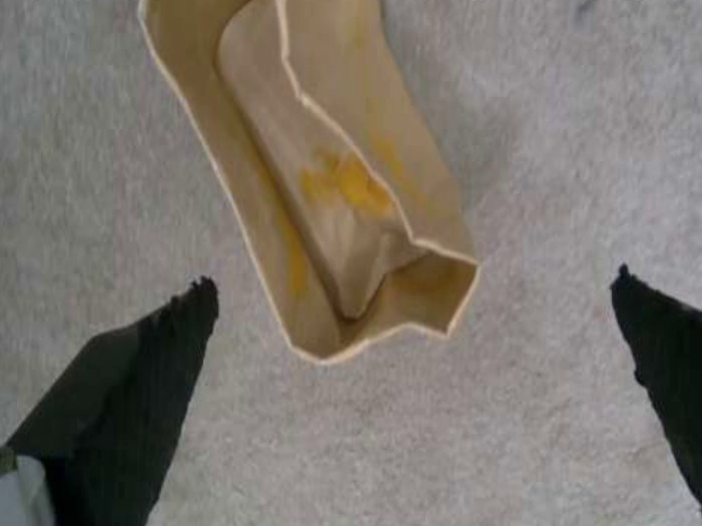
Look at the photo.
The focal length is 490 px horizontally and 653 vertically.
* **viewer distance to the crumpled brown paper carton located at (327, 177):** 26.6 cm.
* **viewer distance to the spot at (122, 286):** 27.7 cm.
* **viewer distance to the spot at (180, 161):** 27.3 cm.
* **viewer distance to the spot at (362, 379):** 28.1 cm.
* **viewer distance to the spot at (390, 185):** 21.6 cm.
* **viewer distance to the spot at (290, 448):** 28.3 cm.
